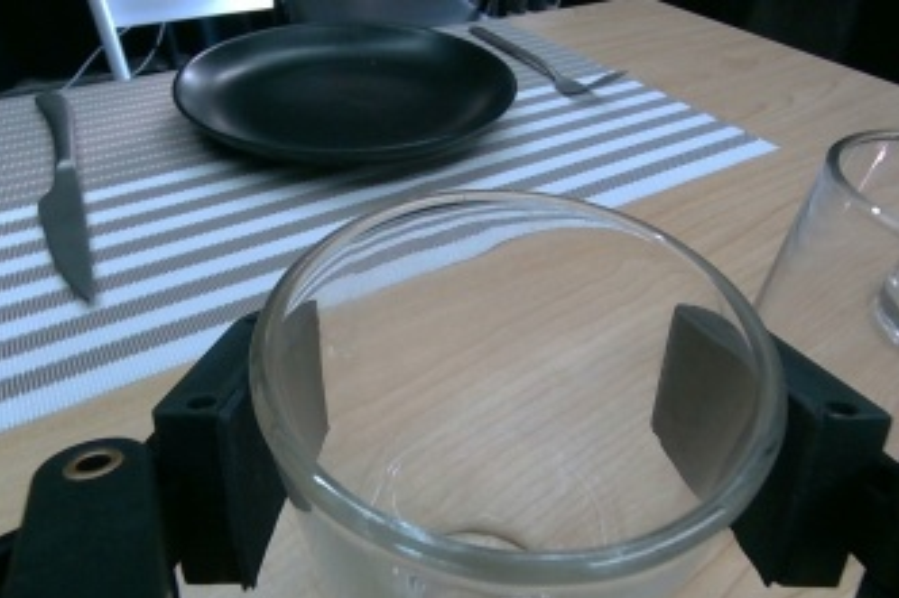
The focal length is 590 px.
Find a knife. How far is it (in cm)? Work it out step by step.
Position in the image: (63, 204)
Opposite edges: (39, 201), (82, 195)
Apparent size = √((82 − 39)² + (201 − 195)²) = 43 px
Physical size ≈ 2.2 cm
Distance from the camera = focal length × physical size / apparent size = 590 × 2.2 / 43 = 30.2 cm
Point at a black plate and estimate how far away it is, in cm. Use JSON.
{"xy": [310, 93], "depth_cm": 39.4}
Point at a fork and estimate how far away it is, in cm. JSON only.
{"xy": [569, 87], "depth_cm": 43.5}
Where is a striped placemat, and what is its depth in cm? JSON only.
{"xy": [207, 215], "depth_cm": 30.0}
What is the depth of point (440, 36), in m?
0.426
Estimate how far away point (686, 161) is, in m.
0.364
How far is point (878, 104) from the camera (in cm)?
44.4
